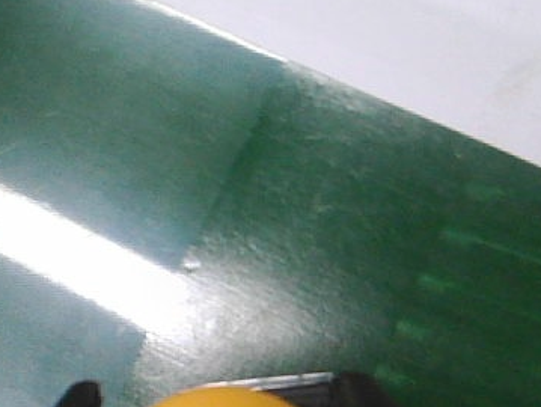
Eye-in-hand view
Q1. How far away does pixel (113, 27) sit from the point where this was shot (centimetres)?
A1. Depth: 23cm.

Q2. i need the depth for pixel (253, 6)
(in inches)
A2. Estimated at 12in.

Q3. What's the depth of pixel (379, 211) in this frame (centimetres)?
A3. Around 22cm.

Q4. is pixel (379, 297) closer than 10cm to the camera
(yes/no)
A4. no

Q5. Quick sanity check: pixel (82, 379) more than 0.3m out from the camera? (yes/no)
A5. no

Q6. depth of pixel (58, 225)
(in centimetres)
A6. 22cm.

